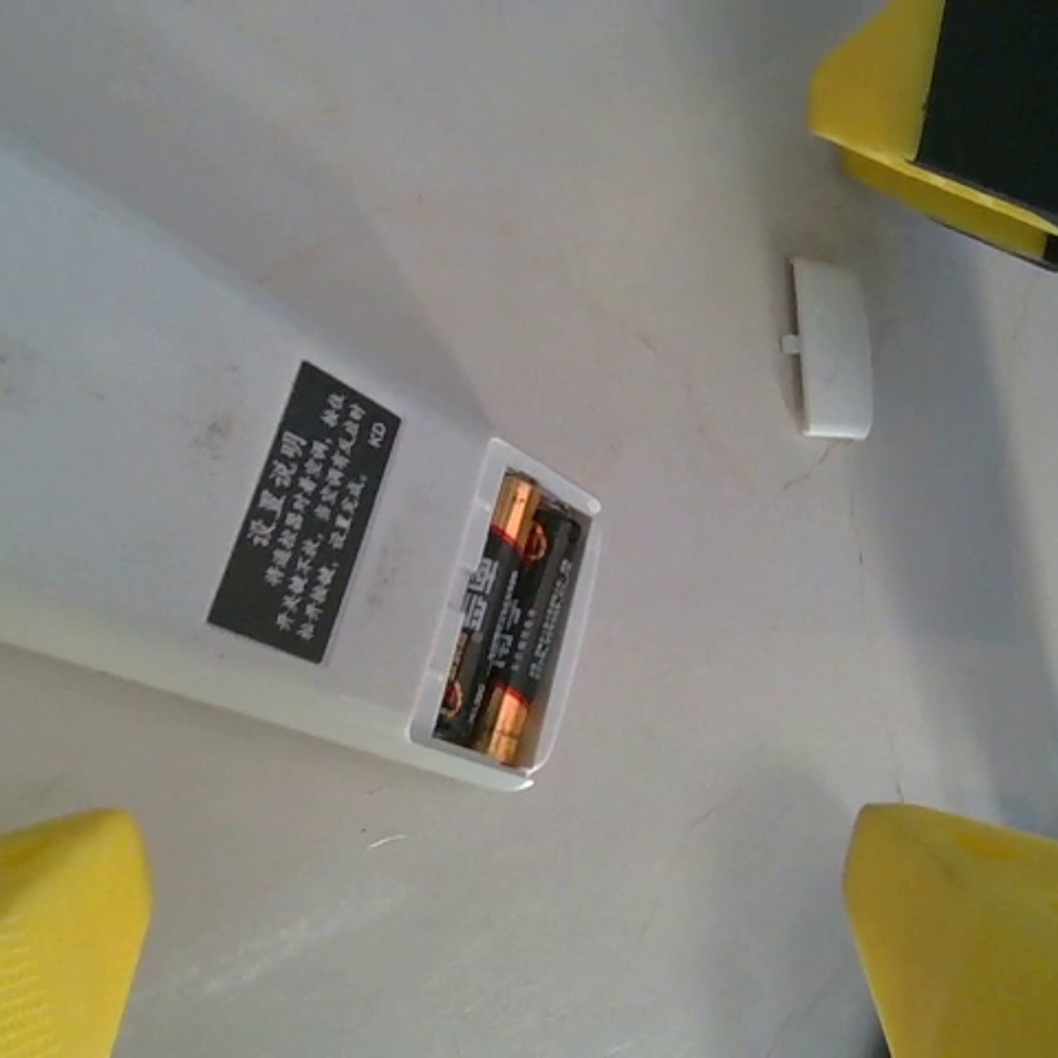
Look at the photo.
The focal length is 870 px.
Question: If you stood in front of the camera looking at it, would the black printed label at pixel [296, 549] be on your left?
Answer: No

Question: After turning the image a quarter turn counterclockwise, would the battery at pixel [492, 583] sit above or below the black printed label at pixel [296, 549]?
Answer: Above

